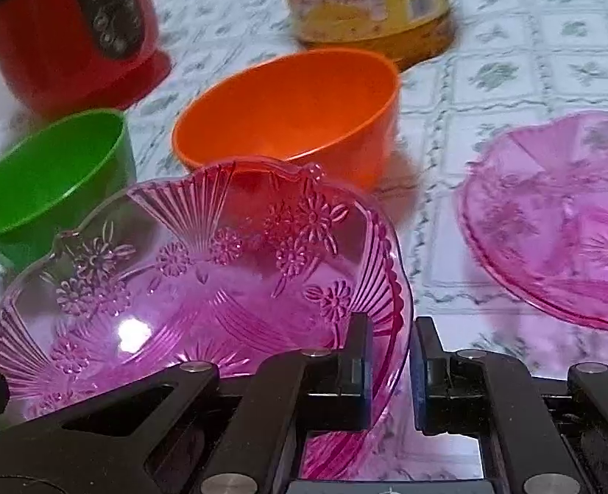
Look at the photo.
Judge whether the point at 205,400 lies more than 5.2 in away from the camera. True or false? False
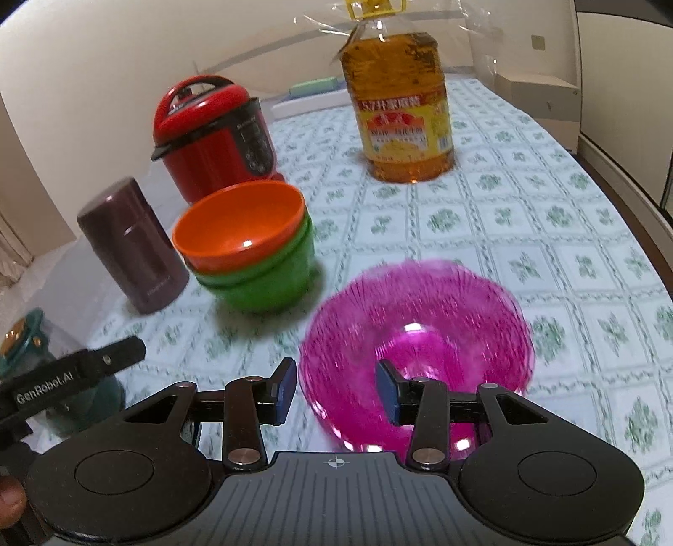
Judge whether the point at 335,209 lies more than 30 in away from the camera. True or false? False
